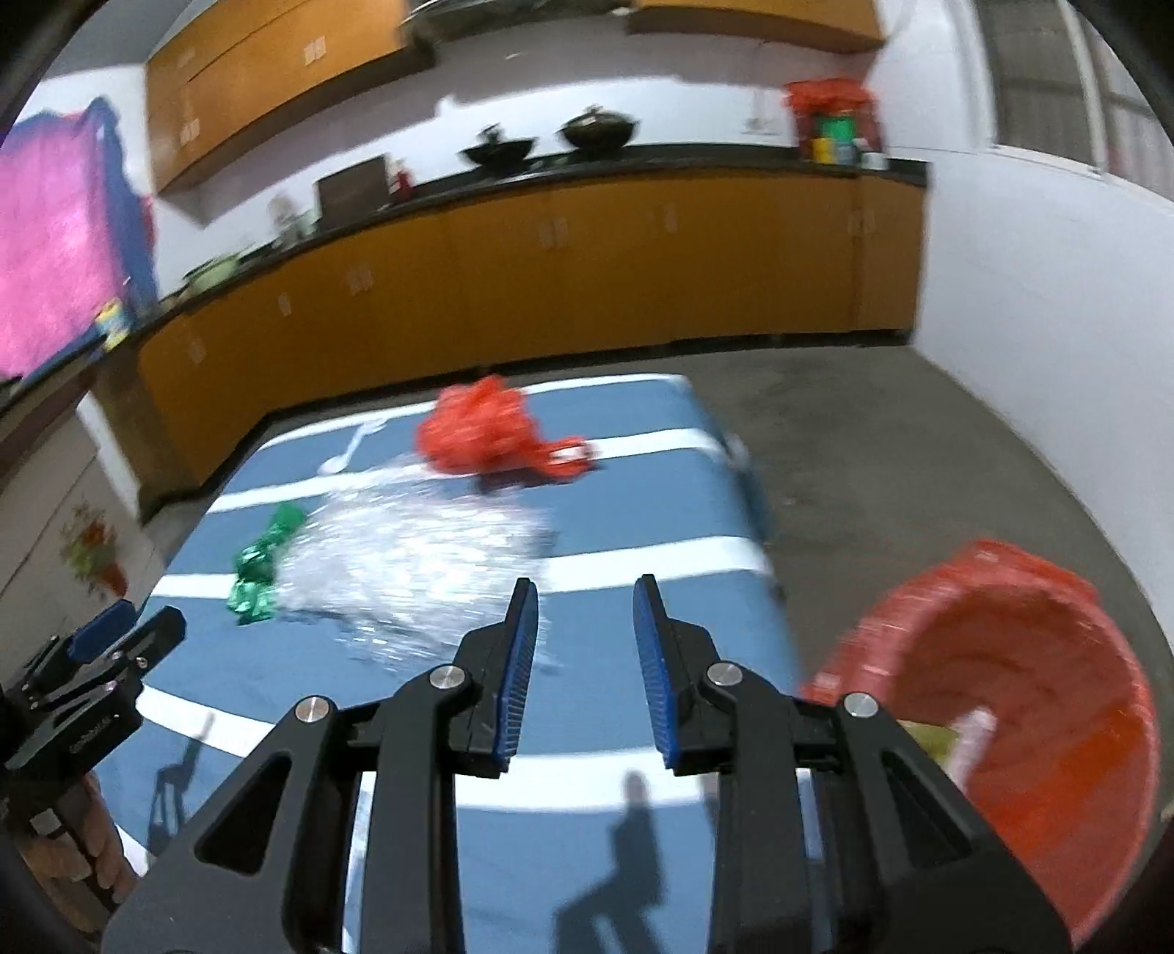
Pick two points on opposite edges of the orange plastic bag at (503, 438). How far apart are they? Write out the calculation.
Physical span ≈ 6.3 cm
Endpoints: (502, 471), (507, 387)
Span in pixels = √((507 − 502)² + (471 − 387)²) = 84 px
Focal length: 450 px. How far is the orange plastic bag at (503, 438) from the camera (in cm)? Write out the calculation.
Distance from the camera = focal length × physical span / span in pixels = 450 × 6.3 / 84 = 33.8 cm
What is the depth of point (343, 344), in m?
1.57
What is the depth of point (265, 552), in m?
0.28
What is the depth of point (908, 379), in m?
1.36
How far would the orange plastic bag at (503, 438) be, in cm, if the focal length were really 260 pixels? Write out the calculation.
Distance from the camera = focal length × physical span / span in pixels = 260 × 6.3 / 84 = 19.5 cm
